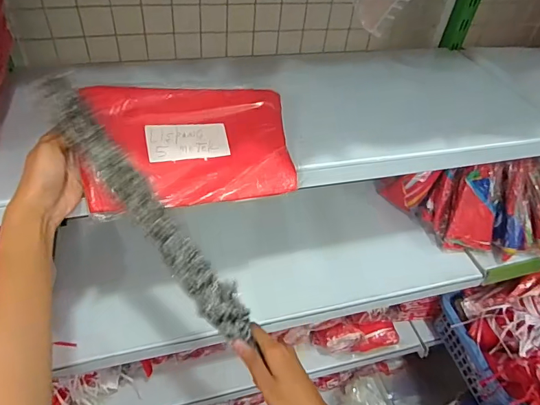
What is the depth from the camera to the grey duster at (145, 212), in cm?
44.1
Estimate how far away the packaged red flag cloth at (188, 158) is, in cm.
50.2
